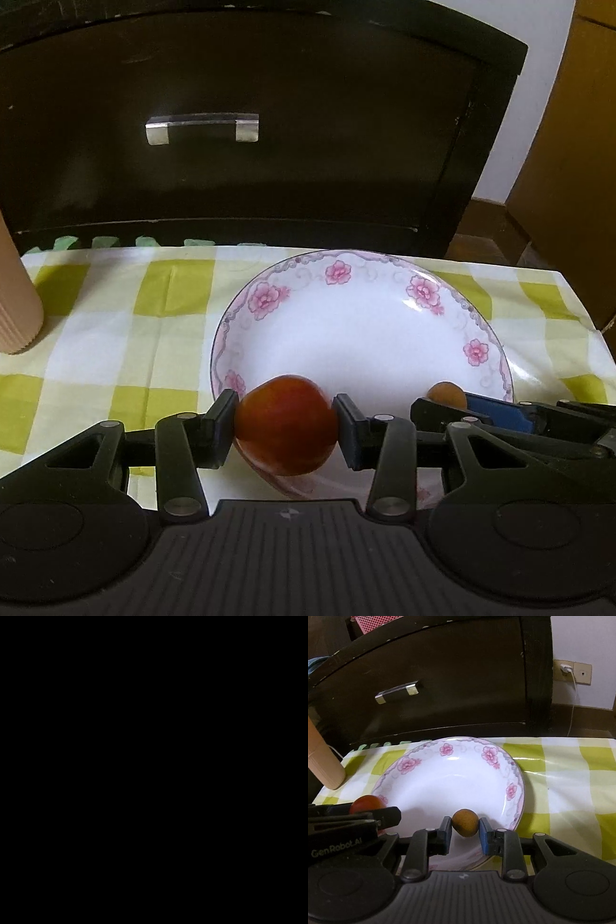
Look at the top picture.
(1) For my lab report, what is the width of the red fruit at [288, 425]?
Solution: 3.9 centimetres
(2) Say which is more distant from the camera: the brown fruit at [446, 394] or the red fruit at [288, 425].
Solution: the brown fruit
